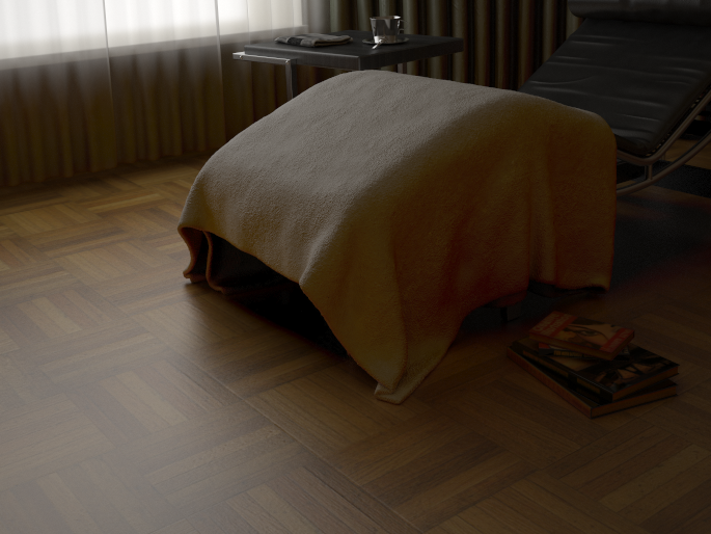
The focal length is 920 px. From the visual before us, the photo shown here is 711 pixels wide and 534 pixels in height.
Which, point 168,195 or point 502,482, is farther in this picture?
point 168,195

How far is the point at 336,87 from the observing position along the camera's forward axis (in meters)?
2.26

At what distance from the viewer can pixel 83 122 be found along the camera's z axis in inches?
129

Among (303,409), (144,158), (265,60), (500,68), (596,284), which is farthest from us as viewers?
(500,68)

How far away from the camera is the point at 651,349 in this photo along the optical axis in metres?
1.97

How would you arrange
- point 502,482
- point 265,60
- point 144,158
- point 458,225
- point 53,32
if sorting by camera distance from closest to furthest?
point 502,482, point 458,225, point 265,60, point 53,32, point 144,158

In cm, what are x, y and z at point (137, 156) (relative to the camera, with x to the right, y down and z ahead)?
(-83, -42, 347)

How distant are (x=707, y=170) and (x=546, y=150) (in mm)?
824

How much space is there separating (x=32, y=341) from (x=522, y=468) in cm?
114

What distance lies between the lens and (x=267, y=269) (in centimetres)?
236

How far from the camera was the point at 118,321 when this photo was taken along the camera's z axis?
2176 millimetres

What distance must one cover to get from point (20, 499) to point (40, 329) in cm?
68

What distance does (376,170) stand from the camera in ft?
6.04

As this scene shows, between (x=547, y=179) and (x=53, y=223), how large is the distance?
1.63 m

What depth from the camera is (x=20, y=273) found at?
2.49 metres

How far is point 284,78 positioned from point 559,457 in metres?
2.51

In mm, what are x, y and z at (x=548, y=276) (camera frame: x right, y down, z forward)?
(430, 20, 2073)

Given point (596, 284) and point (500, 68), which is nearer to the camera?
point (596, 284)

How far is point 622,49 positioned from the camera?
2.70m

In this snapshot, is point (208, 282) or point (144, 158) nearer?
point (208, 282)

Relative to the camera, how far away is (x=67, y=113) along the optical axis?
3216mm

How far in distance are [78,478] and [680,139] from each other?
2897 millimetres

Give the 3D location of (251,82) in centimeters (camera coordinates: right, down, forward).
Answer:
(-42, -74, 364)
